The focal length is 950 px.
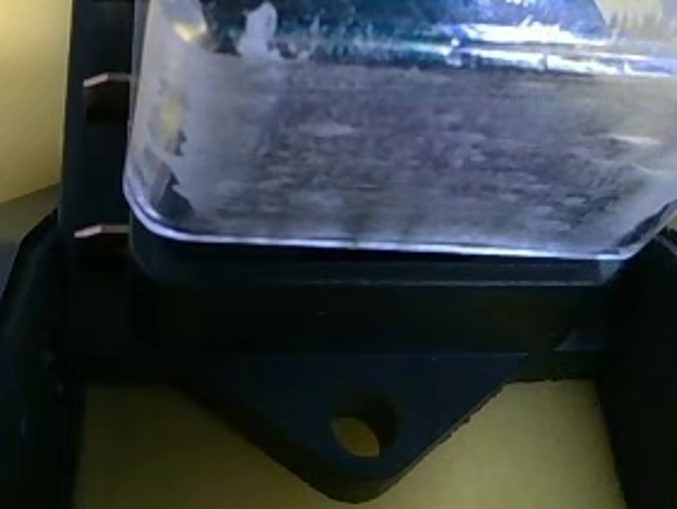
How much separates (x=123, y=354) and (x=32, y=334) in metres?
0.01

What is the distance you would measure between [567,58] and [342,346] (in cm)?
3.2

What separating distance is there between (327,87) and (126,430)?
0.05 metres

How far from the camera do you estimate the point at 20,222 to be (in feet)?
0.25

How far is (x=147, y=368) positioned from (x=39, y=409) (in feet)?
0.03

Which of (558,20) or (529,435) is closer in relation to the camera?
(558,20)

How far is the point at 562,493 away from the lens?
0.09 m

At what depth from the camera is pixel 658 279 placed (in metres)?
0.08

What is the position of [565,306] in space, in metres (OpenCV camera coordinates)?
(0.018, 0.004, 0.078)

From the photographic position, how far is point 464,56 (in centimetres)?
5.9

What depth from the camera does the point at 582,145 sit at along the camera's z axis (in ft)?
0.21

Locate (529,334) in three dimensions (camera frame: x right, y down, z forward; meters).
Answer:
(0.015, 0.006, 0.081)

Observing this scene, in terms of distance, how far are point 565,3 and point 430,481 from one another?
4.9cm

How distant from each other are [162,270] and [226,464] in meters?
0.03

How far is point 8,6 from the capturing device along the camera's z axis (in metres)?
0.11

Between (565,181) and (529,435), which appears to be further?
(529,435)

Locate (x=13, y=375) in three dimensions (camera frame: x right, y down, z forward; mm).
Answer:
(-23, 8, 65)

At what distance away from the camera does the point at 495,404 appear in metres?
0.10

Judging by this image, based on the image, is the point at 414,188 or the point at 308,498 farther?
the point at 308,498

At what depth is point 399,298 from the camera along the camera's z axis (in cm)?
7.5

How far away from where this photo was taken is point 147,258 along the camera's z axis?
71 millimetres
